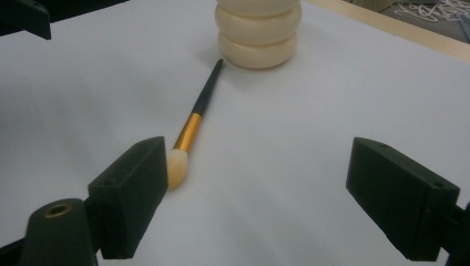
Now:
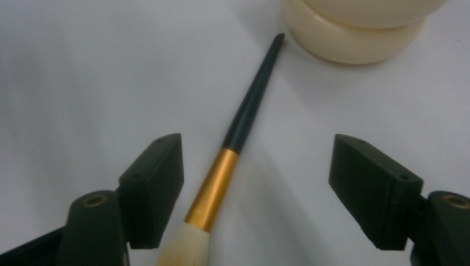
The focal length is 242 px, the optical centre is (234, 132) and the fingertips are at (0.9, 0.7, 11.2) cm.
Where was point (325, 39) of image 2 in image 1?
[244, 55]
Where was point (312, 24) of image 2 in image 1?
[234, 49]
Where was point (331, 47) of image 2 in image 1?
[249, 59]
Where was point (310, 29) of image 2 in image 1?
[234, 51]
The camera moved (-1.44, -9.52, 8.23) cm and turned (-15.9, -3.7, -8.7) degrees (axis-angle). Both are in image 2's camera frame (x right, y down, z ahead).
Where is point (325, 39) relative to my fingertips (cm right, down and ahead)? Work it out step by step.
Match in image 1: (244, 55)
Lens distortion: small
Corrected for the turn = (244, 55) rotated by (15.9, 3.7, 8.7) degrees = (281, -25)
Disparity in y = -25 - 39 = -64 px
Pixels from centre = -25 - 132 = -157 px
Depth = (focal length * move down - pixels from centre * move ahead) / disparity = (242 * (-9.52) - (-157) * 8.23) / (-64) = (-2303.84 - (-1292.11)) / (-64) = -1011.73 / (-64) = 15.8 cm
Right of the camera = (x - centre x) * depth / focal length = (325 - 234) * 15.8 / 242 = 5.9 cm
Down from the camera = (y - centre y) * depth / focal length = (39 - 132) * 15.8 / 242 = -6.1 cm
Offset = (right, down, depth) - fingertips = (5.9, -6.1, 15.8) - (0.9, 0.7, 11.2) = (5.0, -6.8, 4.6) cm
Is that point where the fingertips would close? no
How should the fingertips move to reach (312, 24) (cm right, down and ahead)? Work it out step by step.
Match in image 1: (234, 49)
Lens distortion: small
Corrected for the turn = (234, 49) rotated by (15.9, 3.7, 8.7) degrees = (271, -34)
Disparity in y = -34 - 24 = -58 px
Pixels from centre = -34 - 132 = -166 px
Depth = (focal length * move down - pixels from centre * move ahead) / disparity = (242 * (-9.52) - (-166) * 8.23) / (-58) = (-2303.84 - (-1366.18)) / (-58) = -937.66 / (-58) = 16.2 cm
Right of the camera = (x - centre x) * depth / focal length = (312 - 234) * 16.2 / 242 = 5.2 cm
Down from the camera = (y - centre y) * depth / focal length = (24 - 132) * 16.2 / 242 = -7.2 cm
Offset = (right, down, depth) - fingertips = (5.2, -7.2, 16.2) - (0.9, 0.7, 11.2) = (4.3, -7.9, 5.0) cm
Is that point where the fingertips would close? no
